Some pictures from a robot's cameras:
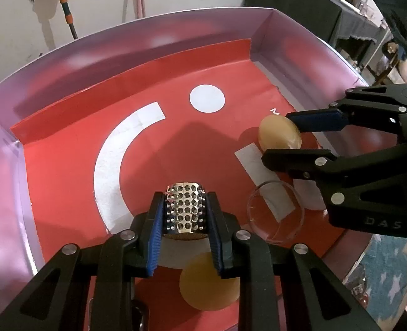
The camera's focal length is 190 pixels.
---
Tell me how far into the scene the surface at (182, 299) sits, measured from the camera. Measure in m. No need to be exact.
About 0.10m.
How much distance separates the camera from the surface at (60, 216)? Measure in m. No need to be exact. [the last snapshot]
0.11m or so.
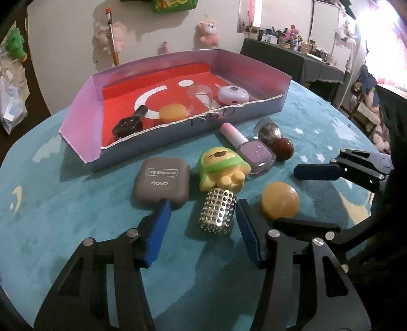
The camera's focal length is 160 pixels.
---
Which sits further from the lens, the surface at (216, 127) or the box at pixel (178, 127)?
The surface at (216, 127) is deeper.
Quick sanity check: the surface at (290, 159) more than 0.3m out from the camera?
no
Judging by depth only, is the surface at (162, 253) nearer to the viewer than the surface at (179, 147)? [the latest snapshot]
yes
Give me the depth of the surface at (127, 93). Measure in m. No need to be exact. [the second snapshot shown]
I'd estimate 0.28m.
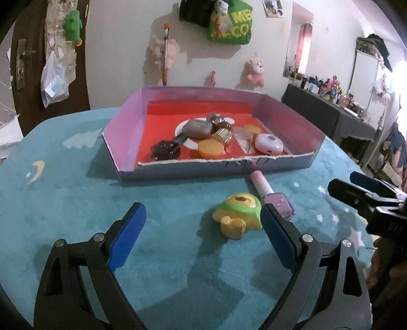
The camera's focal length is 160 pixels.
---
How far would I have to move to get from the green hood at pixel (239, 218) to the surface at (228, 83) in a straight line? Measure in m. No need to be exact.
Roughly 1.29m.
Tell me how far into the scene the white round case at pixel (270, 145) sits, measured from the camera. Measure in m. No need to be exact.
It's roughly 0.24m from the lens.
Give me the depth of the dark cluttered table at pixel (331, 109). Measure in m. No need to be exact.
Close to 0.81m.
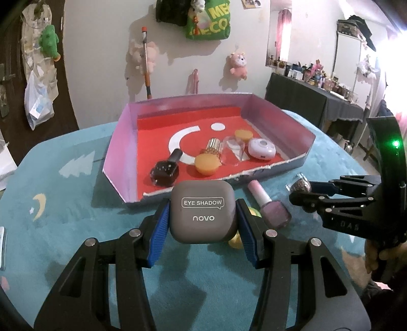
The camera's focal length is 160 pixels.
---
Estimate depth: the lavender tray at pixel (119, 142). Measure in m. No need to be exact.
Around 0.21m.
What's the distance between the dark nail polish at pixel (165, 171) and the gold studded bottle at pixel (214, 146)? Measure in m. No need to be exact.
Around 0.09m, point to point.
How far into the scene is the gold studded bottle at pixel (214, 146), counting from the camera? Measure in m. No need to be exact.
It's about 0.25m away.
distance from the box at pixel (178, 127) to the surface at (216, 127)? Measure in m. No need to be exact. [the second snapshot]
They're about 0.06m apart.
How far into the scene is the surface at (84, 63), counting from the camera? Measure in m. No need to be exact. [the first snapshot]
0.11m from the camera.
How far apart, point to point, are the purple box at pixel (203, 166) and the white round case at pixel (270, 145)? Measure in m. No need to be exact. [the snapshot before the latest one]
Around 0.13m, point to point.
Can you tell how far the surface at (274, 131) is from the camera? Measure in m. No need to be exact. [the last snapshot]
About 0.33m from the camera.
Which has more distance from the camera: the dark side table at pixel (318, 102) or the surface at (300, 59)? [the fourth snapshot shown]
The surface at (300, 59) sits farther back.
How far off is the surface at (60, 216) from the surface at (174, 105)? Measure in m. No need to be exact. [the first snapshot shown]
My estimate is 0.13m.
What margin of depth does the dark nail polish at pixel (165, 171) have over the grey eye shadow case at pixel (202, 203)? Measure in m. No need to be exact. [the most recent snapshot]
0.10m, approximately.
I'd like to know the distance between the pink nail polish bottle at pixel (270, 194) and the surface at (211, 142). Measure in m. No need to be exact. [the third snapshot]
I get 0.11m.
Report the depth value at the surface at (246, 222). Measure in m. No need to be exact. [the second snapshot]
The depth is 0.09m.
